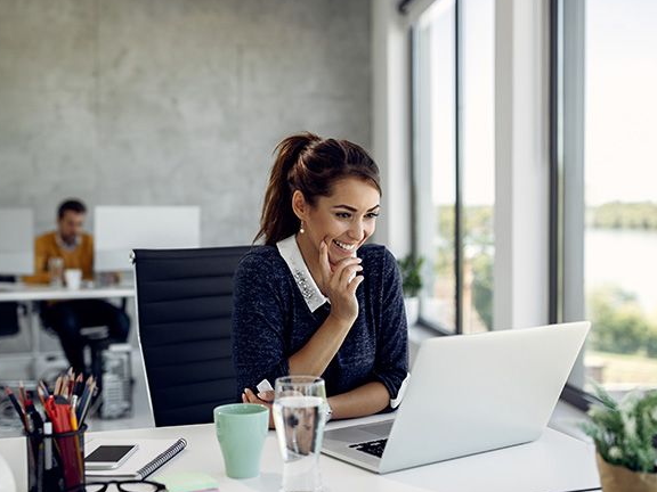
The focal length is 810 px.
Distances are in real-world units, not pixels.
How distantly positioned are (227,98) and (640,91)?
3820mm

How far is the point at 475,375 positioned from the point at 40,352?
5.09 metres

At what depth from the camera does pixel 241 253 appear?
222 centimetres

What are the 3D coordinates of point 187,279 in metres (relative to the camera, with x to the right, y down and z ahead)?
(-0.36, 0.09, 2.09)

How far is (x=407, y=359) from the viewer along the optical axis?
6.07 feet

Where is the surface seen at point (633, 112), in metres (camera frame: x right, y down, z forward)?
(0.98, -0.43, 2.57)

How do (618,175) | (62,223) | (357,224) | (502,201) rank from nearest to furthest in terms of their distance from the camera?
(357,224) < (618,175) < (502,201) < (62,223)

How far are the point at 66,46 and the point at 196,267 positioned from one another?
13.5 ft

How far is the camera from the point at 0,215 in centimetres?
462

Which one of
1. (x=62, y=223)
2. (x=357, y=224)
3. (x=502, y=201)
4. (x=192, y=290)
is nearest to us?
(x=357, y=224)

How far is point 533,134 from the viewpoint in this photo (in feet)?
10.1

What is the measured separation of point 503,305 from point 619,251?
24.5 inches

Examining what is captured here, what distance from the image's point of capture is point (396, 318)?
6.03 feet

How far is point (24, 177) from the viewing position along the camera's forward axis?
18.6ft

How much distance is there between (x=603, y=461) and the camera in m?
1.02

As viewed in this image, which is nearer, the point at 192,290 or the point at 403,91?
the point at 192,290

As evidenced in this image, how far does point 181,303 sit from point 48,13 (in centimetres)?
431

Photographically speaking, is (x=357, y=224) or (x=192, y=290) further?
(x=192, y=290)

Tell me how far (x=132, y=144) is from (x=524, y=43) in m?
3.48

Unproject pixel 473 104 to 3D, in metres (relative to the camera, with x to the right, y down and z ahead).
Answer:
(0.70, -0.69, 3.89)

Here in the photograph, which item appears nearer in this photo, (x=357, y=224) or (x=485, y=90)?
(x=357, y=224)

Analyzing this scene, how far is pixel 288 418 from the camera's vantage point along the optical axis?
113 centimetres

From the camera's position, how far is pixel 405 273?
14.8 ft
